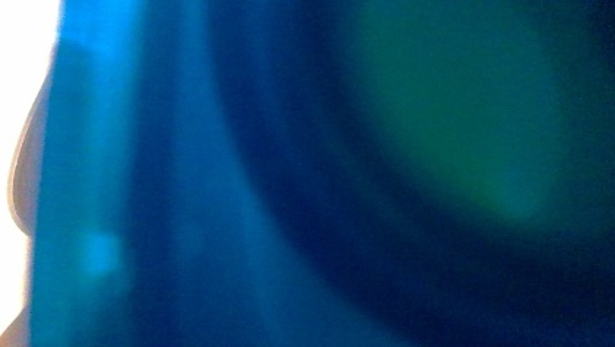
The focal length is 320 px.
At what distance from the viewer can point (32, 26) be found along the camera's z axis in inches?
8.62

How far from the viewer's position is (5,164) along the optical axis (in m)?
0.198

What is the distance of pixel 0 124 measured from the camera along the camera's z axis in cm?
20.4

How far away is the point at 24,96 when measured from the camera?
8.20 inches

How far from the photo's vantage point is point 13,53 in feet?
0.706

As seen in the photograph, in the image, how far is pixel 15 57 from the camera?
0.214 meters

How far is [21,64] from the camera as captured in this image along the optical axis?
0.213m

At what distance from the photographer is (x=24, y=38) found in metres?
0.217
